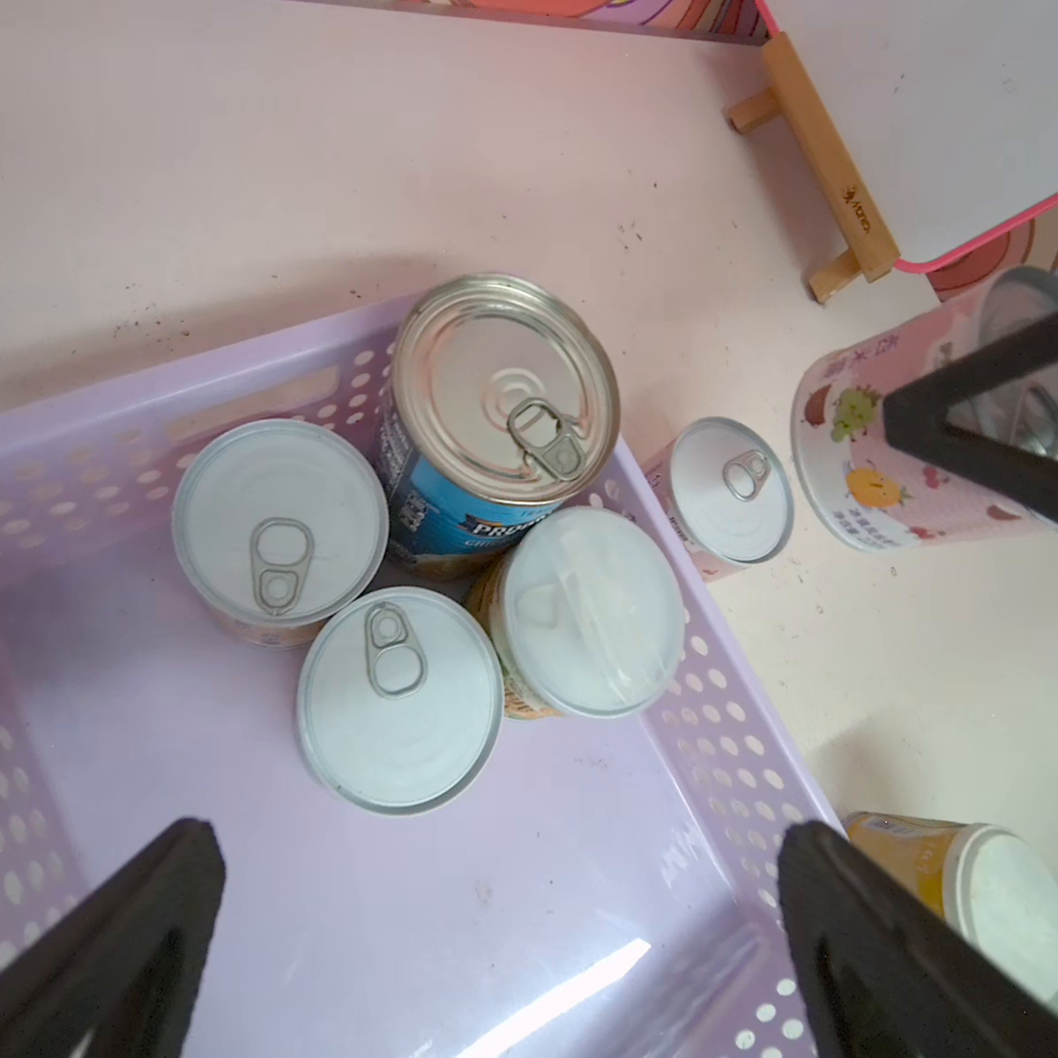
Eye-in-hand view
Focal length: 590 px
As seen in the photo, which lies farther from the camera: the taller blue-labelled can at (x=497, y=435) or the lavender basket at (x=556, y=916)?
The more distant is the lavender basket.

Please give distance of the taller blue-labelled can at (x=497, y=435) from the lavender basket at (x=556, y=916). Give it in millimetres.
My estimate is 204 millimetres.

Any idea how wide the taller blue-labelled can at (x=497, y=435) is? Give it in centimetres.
9.5 centimetres, roughly.

